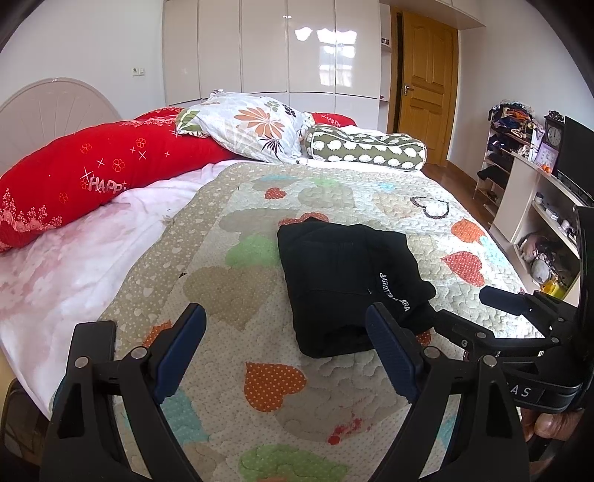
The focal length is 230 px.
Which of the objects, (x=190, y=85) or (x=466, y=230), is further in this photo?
(x=190, y=85)

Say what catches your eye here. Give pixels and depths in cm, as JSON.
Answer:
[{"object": "pants", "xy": [345, 281], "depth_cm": 24.3}]

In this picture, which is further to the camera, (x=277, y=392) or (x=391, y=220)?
(x=391, y=220)

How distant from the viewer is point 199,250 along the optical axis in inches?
13.95

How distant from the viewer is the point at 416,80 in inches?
73.09

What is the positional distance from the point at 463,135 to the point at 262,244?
122.54 inches

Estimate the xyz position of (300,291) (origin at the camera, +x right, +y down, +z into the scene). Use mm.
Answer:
(14, 50, 227)

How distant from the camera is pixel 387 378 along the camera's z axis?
0.187m

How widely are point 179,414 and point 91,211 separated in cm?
65.3

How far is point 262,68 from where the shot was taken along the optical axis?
1.625 meters

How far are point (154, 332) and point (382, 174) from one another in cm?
66.6

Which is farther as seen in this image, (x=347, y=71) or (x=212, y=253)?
(x=347, y=71)

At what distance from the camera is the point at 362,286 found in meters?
0.246

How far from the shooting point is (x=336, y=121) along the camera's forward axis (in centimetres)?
109.9

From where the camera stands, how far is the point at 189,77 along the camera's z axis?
1.680 m

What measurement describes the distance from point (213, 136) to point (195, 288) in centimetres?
51.4

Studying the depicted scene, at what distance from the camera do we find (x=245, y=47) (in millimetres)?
1498

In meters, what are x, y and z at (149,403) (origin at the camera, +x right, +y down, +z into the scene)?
(-0.041, 0.048, 0.046)
